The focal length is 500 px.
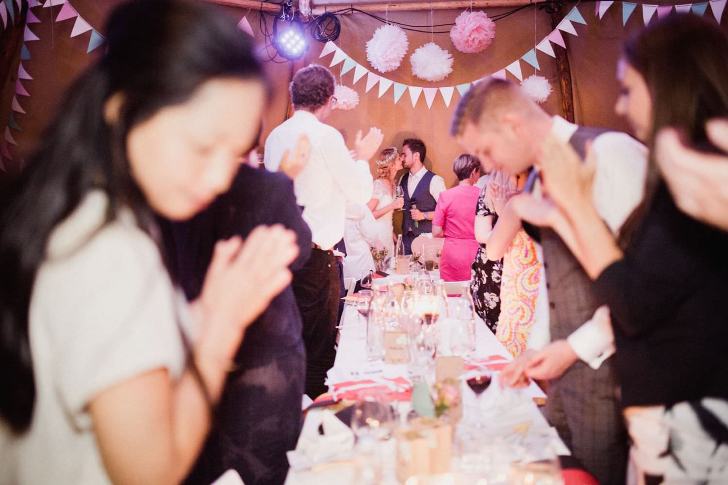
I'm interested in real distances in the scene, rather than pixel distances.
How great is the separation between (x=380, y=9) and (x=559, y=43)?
1994 millimetres

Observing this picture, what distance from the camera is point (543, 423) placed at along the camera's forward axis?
4.33 feet

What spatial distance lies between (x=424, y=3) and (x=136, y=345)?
580 centimetres

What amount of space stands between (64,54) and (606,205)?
4364 mm

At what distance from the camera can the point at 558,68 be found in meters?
5.60

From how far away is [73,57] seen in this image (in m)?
4.11

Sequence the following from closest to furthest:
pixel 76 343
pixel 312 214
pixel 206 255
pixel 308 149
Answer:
1. pixel 76 343
2. pixel 206 255
3. pixel 308 149
4. pixel 312 214

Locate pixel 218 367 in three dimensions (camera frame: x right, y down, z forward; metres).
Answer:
(-0.26, 0.22, 0.90)

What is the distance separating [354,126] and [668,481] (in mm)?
5290

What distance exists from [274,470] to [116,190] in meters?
1.03

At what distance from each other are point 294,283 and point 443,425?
1.95 meters

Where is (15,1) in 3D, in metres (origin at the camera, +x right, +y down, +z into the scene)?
(-2.53, -1.75, 3.66)

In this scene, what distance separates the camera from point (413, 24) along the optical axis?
579 cm

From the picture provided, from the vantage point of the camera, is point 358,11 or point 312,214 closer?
point 312,214

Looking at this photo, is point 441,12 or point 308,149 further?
point 441,12

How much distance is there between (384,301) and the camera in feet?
6.84

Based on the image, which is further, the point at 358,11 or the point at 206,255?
the point at 358,11

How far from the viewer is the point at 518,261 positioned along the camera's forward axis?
94.3 inches

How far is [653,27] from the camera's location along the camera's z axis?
1059 mm

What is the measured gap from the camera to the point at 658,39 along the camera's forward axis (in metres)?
1.03

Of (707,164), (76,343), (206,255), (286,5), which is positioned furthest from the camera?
(286,5)

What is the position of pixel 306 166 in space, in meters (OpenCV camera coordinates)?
(-0.33, -0.44, 2.89)

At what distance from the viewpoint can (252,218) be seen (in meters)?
1.48
